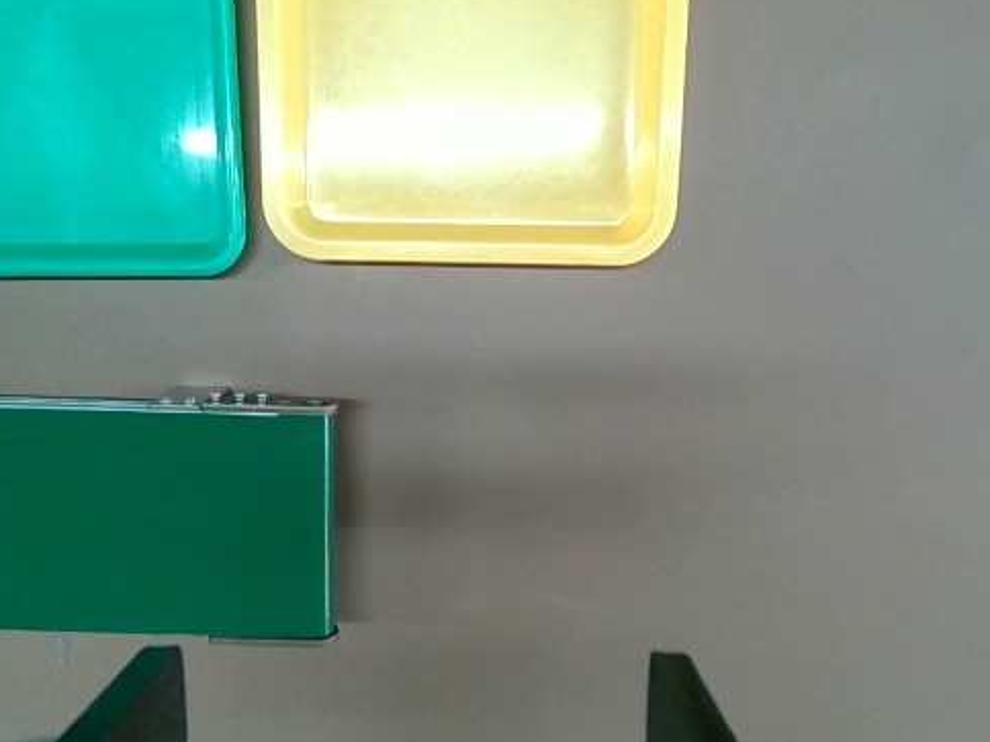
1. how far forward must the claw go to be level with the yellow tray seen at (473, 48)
About 37.9 centimetres.
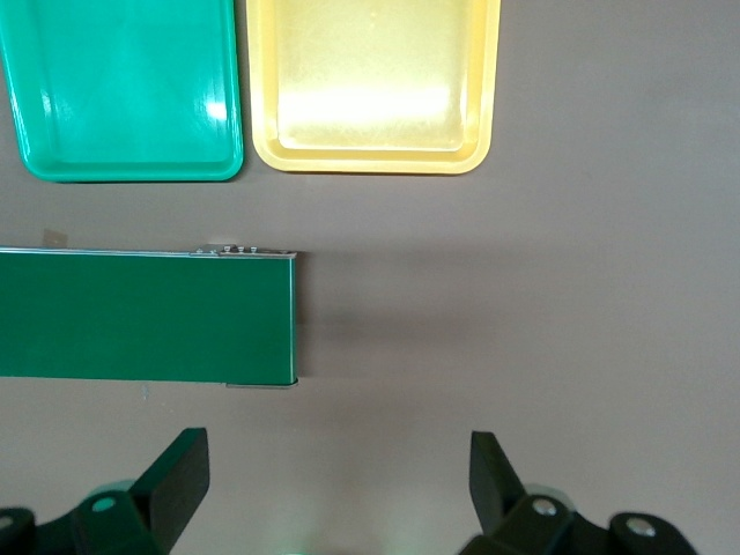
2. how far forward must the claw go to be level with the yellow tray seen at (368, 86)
About 37.4 centimetres.
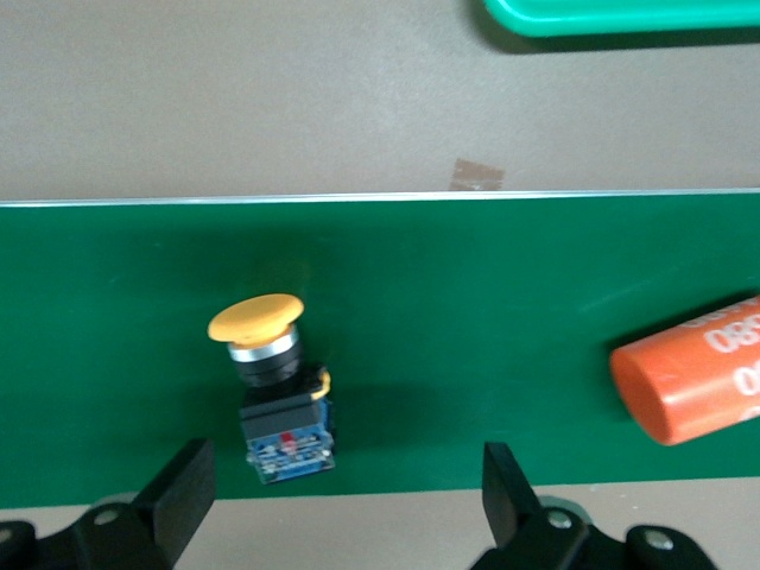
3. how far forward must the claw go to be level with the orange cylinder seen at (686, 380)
About 2.7 centimetres.
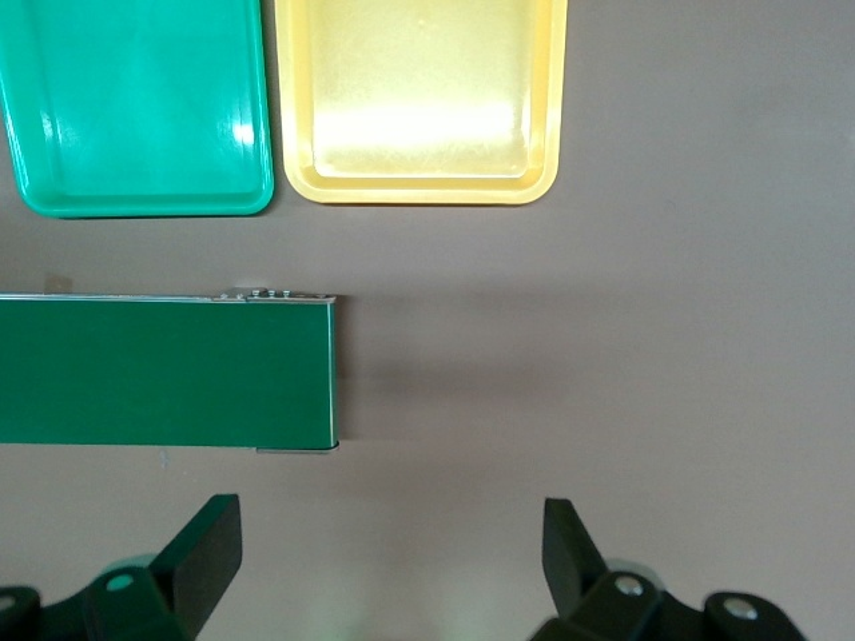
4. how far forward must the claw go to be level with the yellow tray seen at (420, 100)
About 37.6 centimetres.
